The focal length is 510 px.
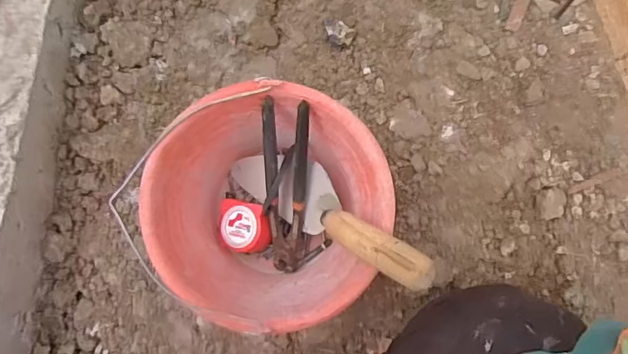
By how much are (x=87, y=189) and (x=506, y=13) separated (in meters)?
0.593

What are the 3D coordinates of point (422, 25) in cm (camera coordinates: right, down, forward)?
(14.3, -19.9, 67.9)

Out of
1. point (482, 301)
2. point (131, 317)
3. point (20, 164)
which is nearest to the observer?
point (482, 301)

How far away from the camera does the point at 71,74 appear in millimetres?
662

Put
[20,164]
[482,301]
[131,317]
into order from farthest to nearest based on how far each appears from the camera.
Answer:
[131,317], [20,164], [482,301]

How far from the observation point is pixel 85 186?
66.4 centimetres

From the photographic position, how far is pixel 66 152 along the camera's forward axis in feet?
2.167

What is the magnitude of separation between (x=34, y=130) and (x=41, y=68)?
0.075 m

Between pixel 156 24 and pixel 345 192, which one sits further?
pixel 156 24

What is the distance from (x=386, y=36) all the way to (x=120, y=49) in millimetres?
352

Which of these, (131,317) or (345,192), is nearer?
(345,192)

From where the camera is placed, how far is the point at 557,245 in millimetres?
643

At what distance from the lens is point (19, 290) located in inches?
23.78

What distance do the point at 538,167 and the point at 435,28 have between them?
0.733 feet

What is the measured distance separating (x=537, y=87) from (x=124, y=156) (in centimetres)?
53.5

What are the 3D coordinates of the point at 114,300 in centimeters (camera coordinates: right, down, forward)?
(-25.5, 15.7, 65.6)

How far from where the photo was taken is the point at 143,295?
0.657 m

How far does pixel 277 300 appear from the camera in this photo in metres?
0.543

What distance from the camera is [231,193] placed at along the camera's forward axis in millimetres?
646

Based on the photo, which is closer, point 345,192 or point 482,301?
point 482,301

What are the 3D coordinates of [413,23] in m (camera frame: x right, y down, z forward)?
(0.132, -0.203, 0.680)

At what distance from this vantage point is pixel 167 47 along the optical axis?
0.694m

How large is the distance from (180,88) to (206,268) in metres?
0.254
